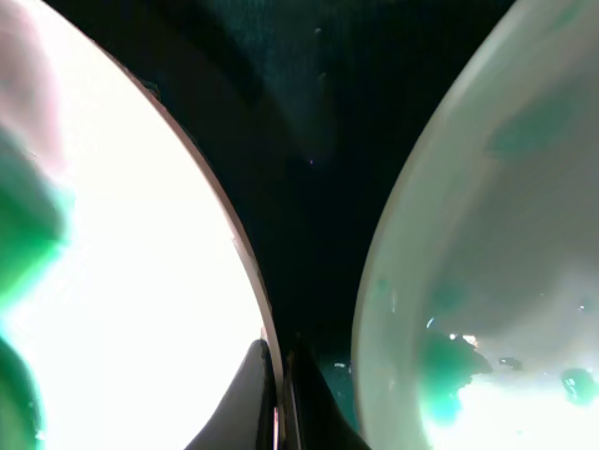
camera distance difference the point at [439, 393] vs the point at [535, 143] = 2cm.
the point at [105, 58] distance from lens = 9cm.
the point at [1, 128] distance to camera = 9cm.
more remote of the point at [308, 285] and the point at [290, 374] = The point at [308, 285].
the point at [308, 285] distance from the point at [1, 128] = 9cm.
